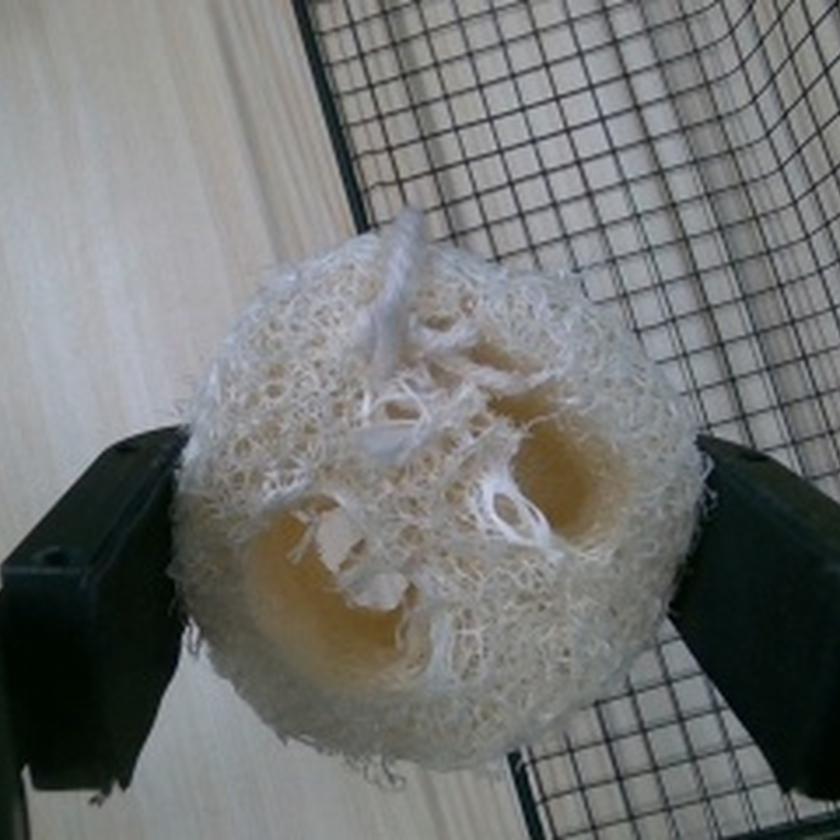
I'd like to know the width of the pale loofah sponge near column 442, row 477.
a: 5 cm
b: 3 cm
a: 5 cm
How far is the pale loofah sponge near column 442, row 477 to the basket near column 684, row 148?
a: 39 cm
b: 25 cm
c: 10 cm
d: 16 cm
b: 25 cm
Which object lies further away from the lens, the pale loofah sponge near column 442, row 477 or the basket near column 684, row 148?
a: the basket
b: the pale loofah sponge
a: the basket
